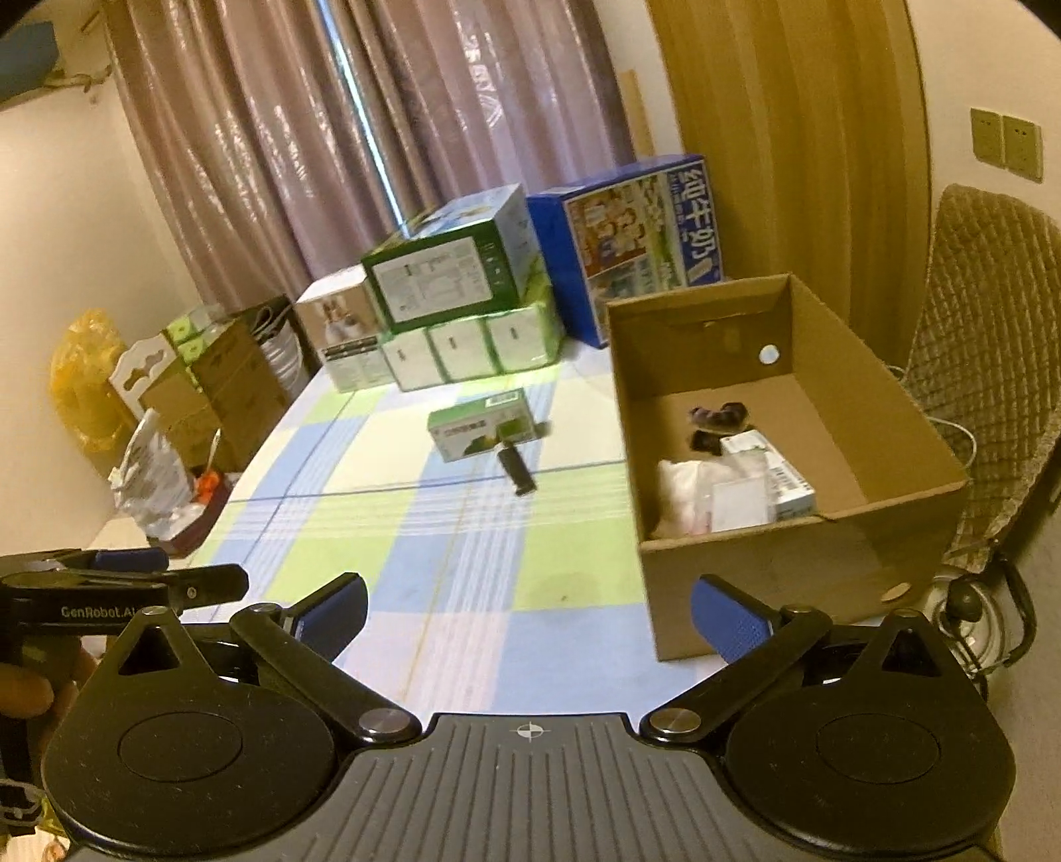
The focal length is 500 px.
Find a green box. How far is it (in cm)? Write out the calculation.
Location: (465, 429)
Endpoints: (433, 438), (531, 412)
Size in pixels = sqrt((531 - 433)^2 + (438 - 412)^2) = 101 px
True size: about 11.9 cm
Depth = focal length * true size / size in pixels = 500 * 11.9 / 101 = 58.9 cm
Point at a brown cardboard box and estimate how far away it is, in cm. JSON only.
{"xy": [889, 483], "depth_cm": 32.8}
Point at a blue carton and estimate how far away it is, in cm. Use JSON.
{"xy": [635, 229], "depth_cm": 63.8}
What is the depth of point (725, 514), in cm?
36.8
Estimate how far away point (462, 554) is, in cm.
47.5
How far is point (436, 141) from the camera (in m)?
1.373
